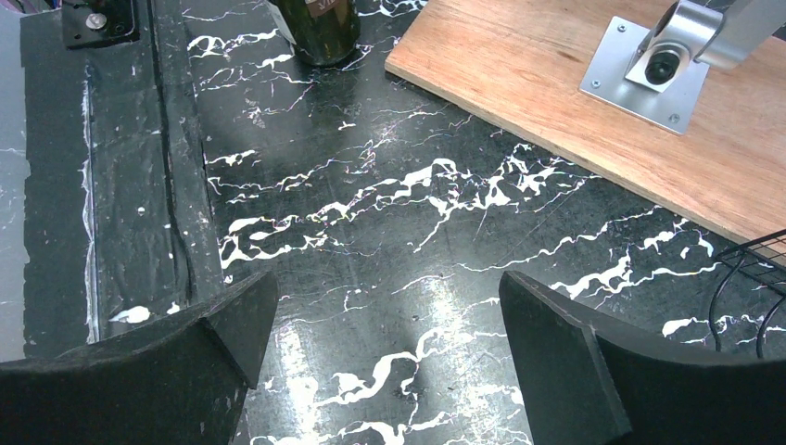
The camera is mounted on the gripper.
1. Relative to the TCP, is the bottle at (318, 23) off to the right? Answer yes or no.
No.
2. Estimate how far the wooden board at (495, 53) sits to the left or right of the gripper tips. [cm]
10 cm right.
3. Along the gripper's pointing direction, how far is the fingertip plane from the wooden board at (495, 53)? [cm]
Around 29 cm.
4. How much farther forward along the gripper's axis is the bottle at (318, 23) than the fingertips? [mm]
Around 276 mm.
